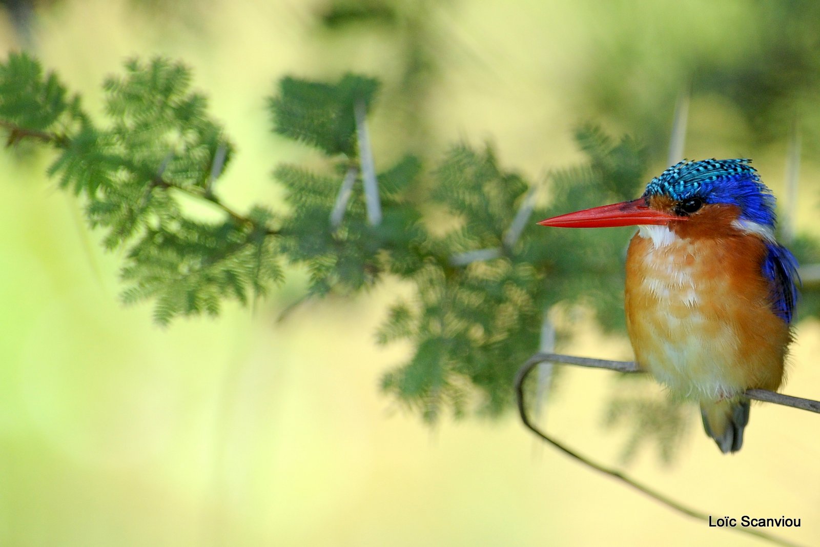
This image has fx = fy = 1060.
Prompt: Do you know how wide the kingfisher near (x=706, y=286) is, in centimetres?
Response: Approximately 5.4 cm.

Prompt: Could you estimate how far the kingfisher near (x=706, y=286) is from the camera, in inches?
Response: Approximately 12.9 in.

